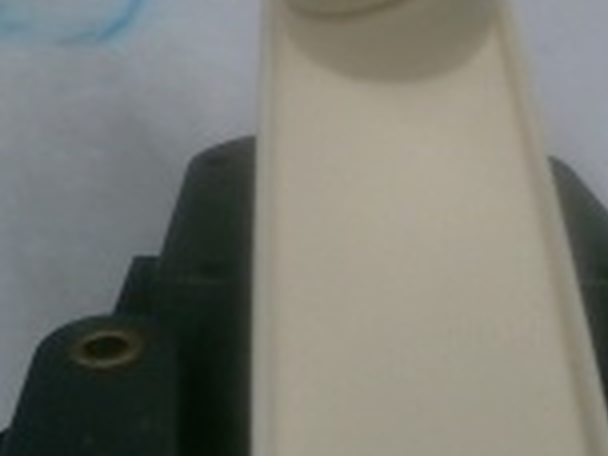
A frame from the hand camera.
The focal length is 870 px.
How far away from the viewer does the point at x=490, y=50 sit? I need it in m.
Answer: 0.100
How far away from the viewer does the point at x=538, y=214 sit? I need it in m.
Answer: 0.085
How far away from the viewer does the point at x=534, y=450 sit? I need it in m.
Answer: 0.070
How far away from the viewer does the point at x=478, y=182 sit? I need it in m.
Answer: 0.087
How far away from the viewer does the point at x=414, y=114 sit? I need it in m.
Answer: 0.093
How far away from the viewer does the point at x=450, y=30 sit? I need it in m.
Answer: 0.097
